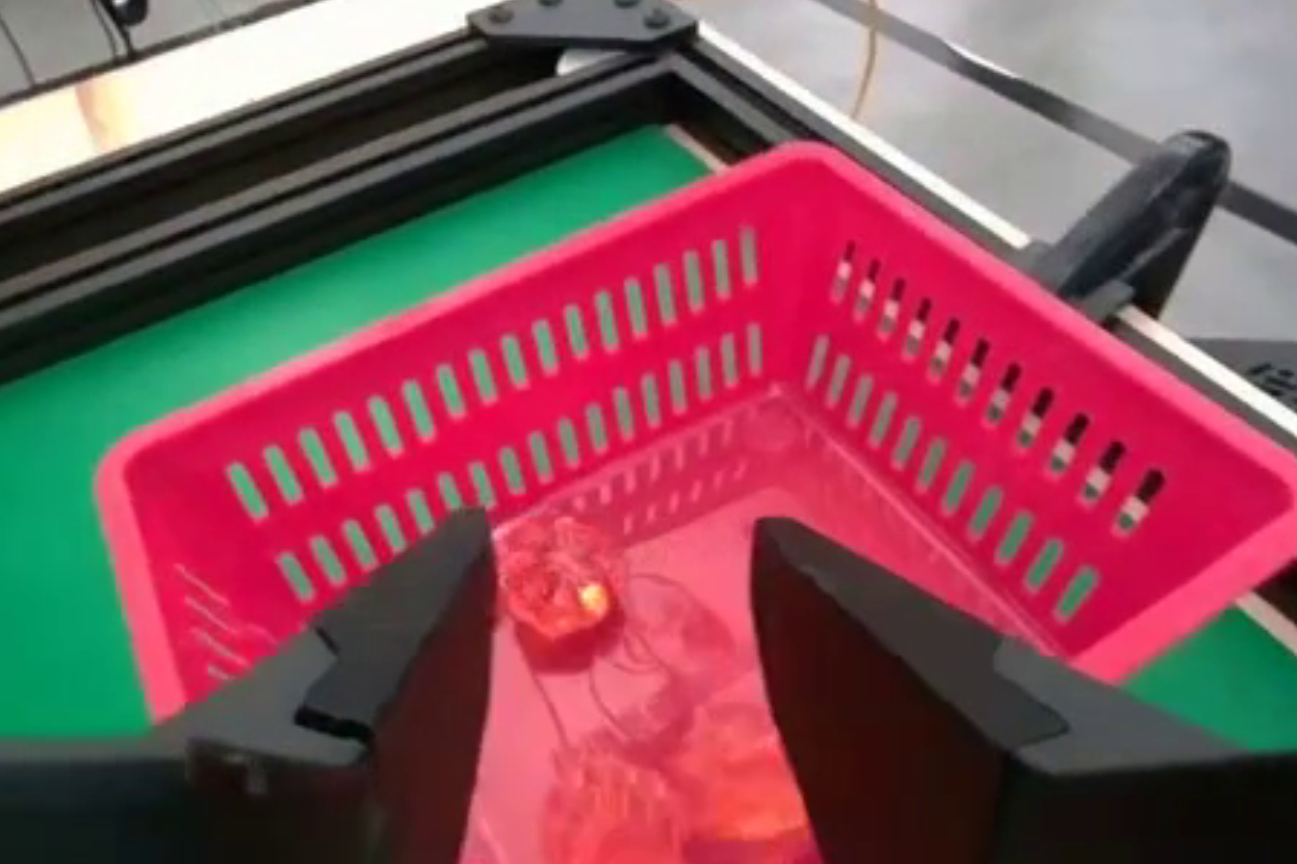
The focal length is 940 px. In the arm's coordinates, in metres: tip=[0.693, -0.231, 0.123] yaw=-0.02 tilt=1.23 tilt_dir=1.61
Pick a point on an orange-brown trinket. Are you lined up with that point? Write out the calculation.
Orange-brown trinket: at (556, 582)
Going straight down, the gripper lands at: (678, 838)
Offset right in the picture ≈ -0.019 m
Offset up in the picture ≈ 0.052 m
Picture right, in the arm's axes = (cos(yaw), sin(yaw)) = (cos(-0.02), sin(-0.02)) = (1.000, -0.020)
Picture up, in the arm's axes = (-sin(yaw), cos(yaw)) = (0.020, 1.000)
Move = offset right · picture right + offset up · picture up = -0.019 · (1.000, -0.020) + 0.052 · (0.020, 1.000) = (-0.018, 0.052) m
Target = tip + move = (0.693, -0.231) + (-0.018, 0.052) = (0.675, -0.179) m
Distance to move = √((-0.018)² + 0.052²) = 0.055 m
Lined up (within 0.02 m)? 0.055 ≥ 0.02, so no
